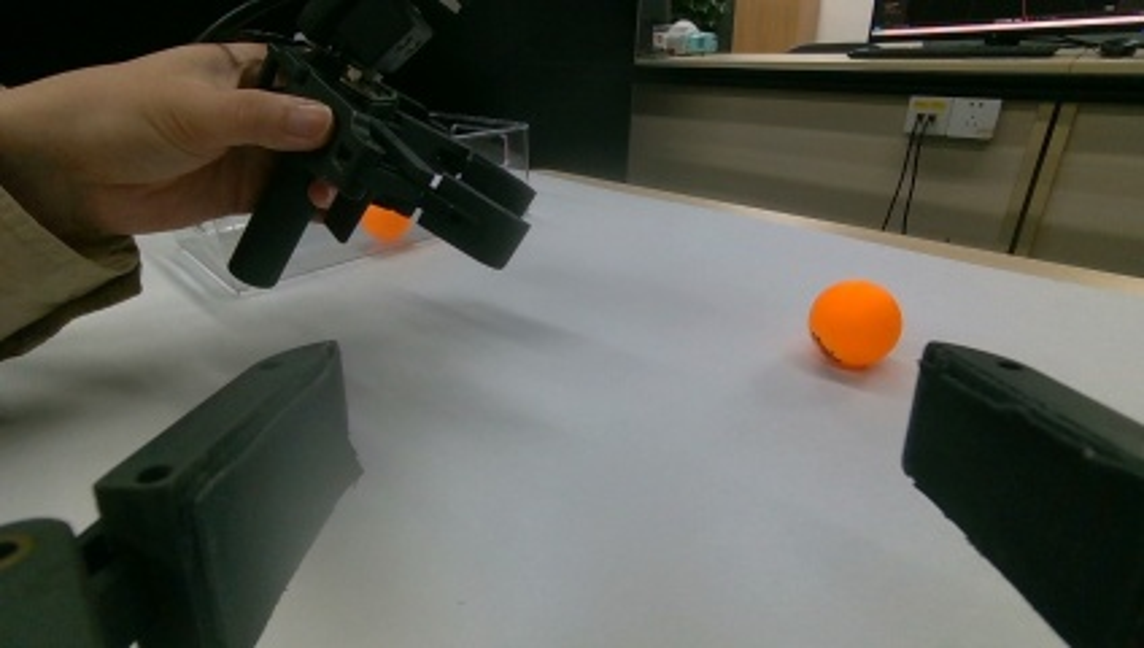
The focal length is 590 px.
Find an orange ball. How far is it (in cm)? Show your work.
Pixel: (856, 314)
Edges: (824, 290), (887, 353)
Apparent size = √((887 - 824)² + (353 - 290)²) = 89 px
Physical size ≈ 3.8 cm
Depth = focal length × physical size / apparent size = 590 × 3.8 / 89 = 25.2 cm
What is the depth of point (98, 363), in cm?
30.4
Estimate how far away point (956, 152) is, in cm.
132.8
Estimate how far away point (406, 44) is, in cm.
25.1
